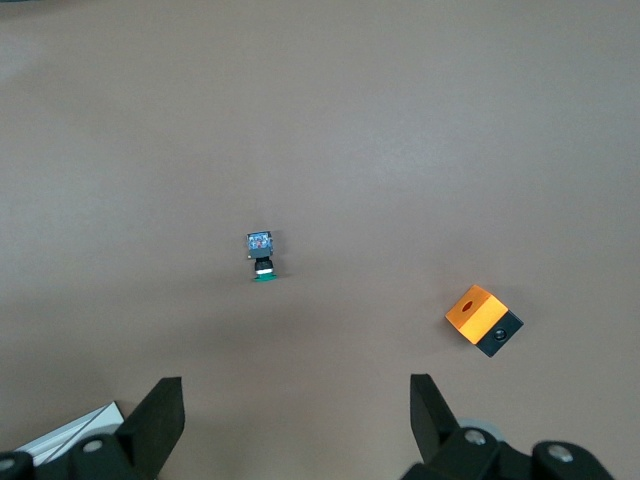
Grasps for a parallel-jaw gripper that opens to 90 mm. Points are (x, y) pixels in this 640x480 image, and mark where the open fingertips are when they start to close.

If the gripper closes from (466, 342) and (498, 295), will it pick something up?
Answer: Yes

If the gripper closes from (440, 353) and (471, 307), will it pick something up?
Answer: No

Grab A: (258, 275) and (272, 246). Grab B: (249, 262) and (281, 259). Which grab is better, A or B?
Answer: B

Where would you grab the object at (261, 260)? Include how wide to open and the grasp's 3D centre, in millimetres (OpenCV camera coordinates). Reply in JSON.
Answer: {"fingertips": [[247, 256], [280, 254]], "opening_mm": 54, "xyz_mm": [-95, 22, 633]}

